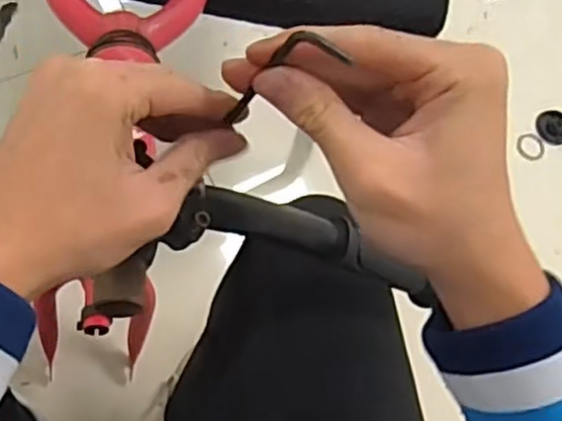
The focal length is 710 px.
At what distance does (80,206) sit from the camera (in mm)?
253

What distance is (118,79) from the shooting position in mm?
260

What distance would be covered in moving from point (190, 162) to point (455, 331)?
0.131 m

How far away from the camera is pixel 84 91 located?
25.3 centimetres

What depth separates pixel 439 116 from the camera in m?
0.277

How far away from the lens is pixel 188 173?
0.299 metres

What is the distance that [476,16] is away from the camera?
1183 millimetres

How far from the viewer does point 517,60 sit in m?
1.190

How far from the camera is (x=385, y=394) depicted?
1.459 ft

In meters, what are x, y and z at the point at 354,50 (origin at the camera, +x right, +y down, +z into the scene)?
(0.027, -0.061, 0.272)

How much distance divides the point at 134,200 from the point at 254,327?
22.0 centimetres

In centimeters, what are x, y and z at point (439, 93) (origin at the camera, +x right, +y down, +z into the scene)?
(5.8, -4.5, 27.6)

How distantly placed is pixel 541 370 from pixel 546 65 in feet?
3.243

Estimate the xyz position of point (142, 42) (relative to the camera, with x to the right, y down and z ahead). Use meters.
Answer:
(-0.089, -0.108, 0.442)

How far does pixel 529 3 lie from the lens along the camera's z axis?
1.208m
